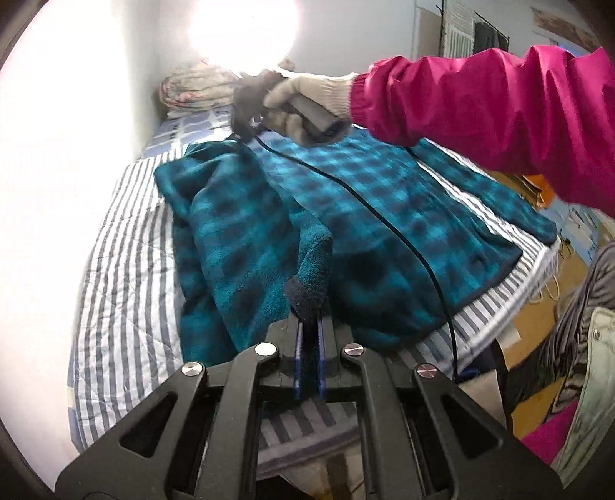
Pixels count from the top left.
Quick one: depth of the surface at 471,319? Measure in centimetres. Answer in JSON.
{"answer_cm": 23.1}
Is the surface at 221,304 more distant from the camera than 29 cm? Answer in JSON.
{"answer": false}
Tell me the distance from the viewpoint to the surface at 502,275. Measure in centimetres. Answer in JSON.
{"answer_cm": 26.4}
